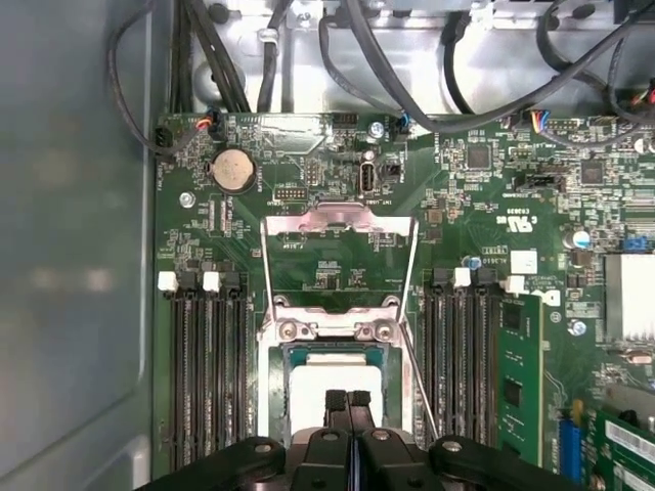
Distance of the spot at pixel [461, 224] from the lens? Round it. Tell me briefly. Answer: In camera coordinates, the spot at pixel [461, 224] has a depth of 20 centimeters.
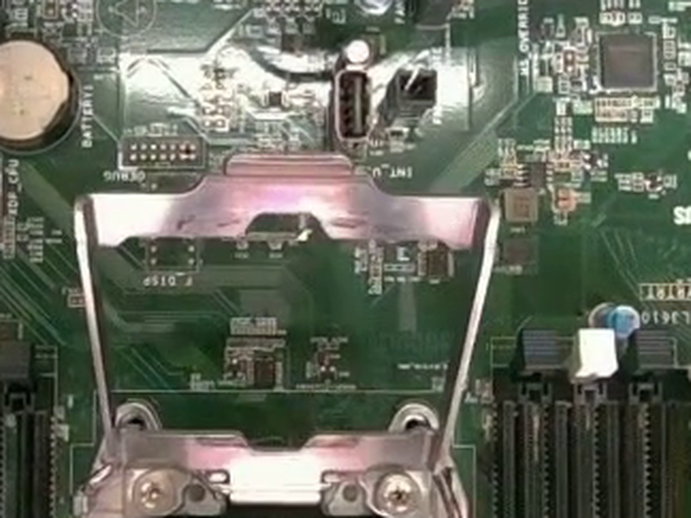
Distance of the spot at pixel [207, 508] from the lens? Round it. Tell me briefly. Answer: In camera coordinates, the spot at pixel [207, 508] has a depth of 16 centimeters.
